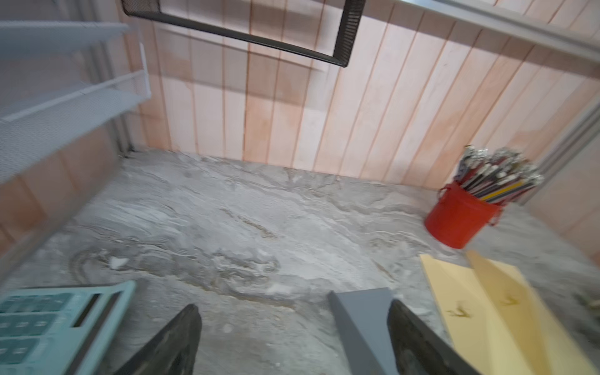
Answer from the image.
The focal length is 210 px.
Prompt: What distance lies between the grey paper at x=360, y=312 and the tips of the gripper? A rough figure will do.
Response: 0.23 meters

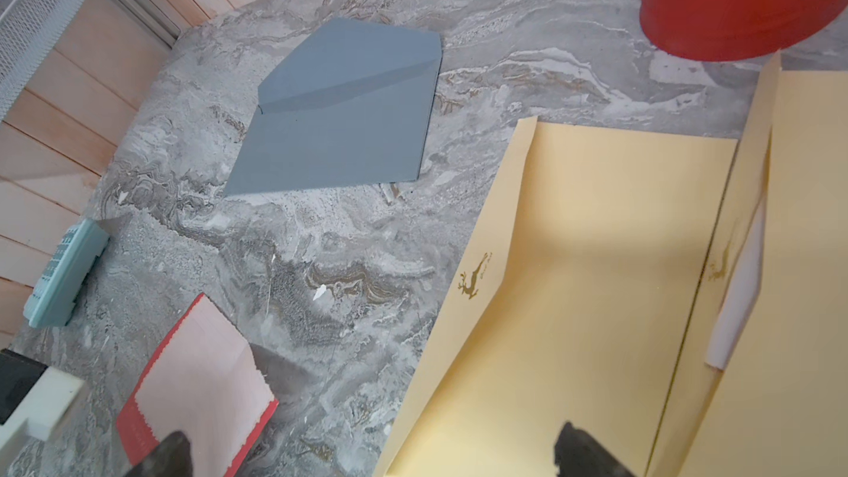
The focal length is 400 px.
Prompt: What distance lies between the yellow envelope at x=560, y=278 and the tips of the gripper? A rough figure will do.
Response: 0.15 meters

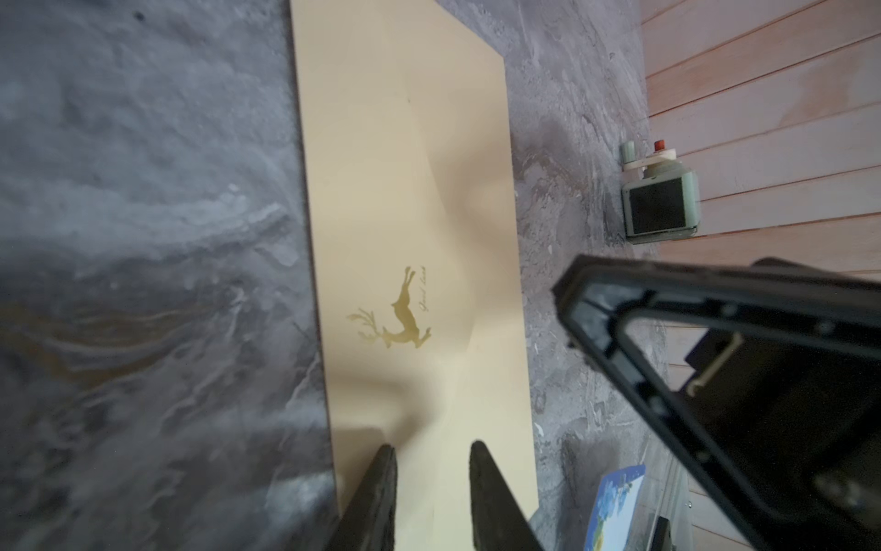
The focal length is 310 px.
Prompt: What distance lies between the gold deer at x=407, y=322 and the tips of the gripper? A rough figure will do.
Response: 0.04 meters

